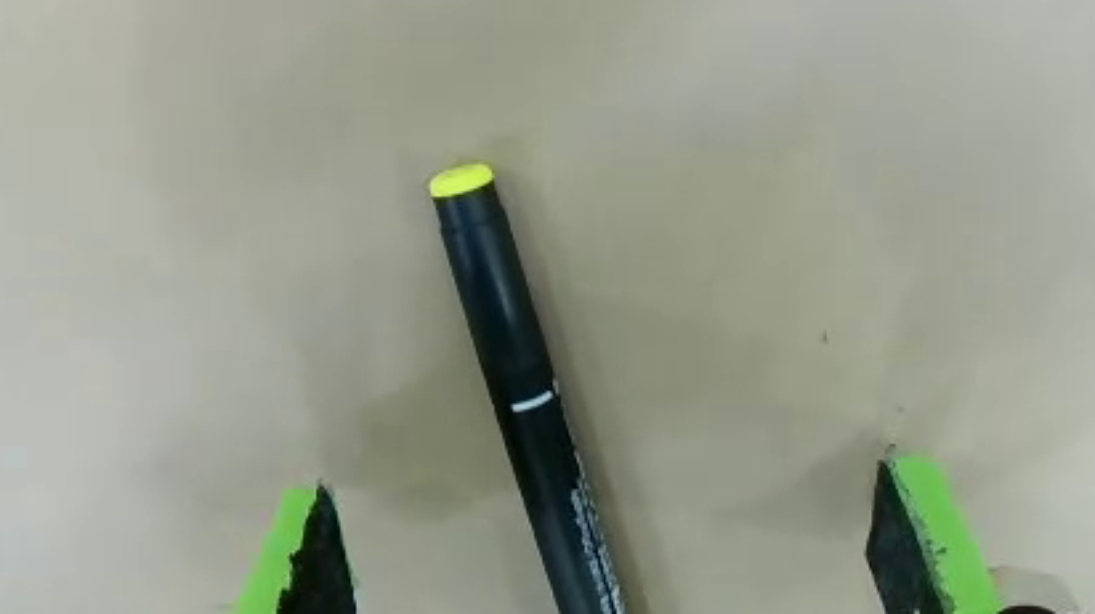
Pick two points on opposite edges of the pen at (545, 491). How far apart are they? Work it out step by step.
Real size ≈ 1.0 cm
Endpoints: (523, 498), (587, 479)
Size in the image = √((587 − 523)² + (498 − 479)²) = 67 px
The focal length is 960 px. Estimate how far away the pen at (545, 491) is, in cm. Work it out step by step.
Distance = focal length × real size / size in the image = 960 × 1.0 / 67 = 14.3 cm
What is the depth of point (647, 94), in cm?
13.3
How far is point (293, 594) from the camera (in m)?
0.113
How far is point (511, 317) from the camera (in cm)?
13.7
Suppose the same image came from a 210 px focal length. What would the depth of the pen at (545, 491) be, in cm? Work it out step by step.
Distance = focal length × real size / size in the image = 210 × 1.0 / 67 = 3.1 cm
